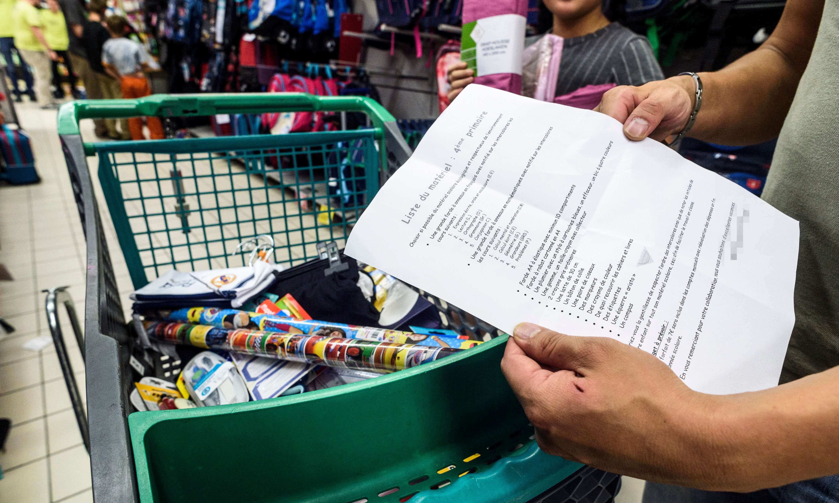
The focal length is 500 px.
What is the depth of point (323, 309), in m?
0.584
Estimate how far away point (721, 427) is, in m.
0.260
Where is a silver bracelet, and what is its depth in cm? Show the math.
Location: (695, 106)
Edges: (674, 144), (698, 75)
Size in pixels = √((698 - 674)² + (144 - 75)²) = 73 px
Physical size ≈ 6.1 cm
Depth = focal length · physical size / size in pixels = 500 · 6.1 / 73 = 41.8 cm
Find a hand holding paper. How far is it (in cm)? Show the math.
Location: (588, 240)
Edges: (397, 173), (789, 307)
Size in pixels = √((789 - 397)² + (307 - 173)²) = 414 px
Physical size ≈ 27.9 cm
Depth = focal length · physical size / size in pixels = 500 · 27.9 / 414 = 33.7 cm
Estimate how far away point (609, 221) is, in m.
0.340
